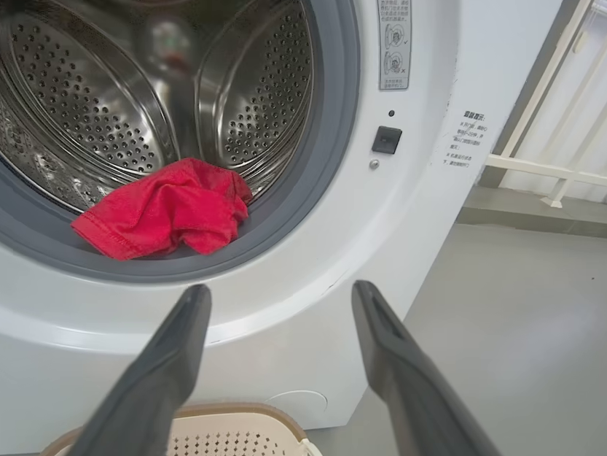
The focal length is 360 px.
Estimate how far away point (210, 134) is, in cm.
60.3
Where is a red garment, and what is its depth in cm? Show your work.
Location: (184, 204)
Opposite edges: (99, 250), (244, 184)
Size in pixels = sqrt((244 - 99)^2 + (250 - 184)^2) = 159 px
Physical size ≈ 14.6 cm
Depth = focal length * physical size / size in pixels = 360 * 14.6 / 159 = 33.1 cm
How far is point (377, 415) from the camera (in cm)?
61.1
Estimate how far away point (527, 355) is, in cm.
82.6
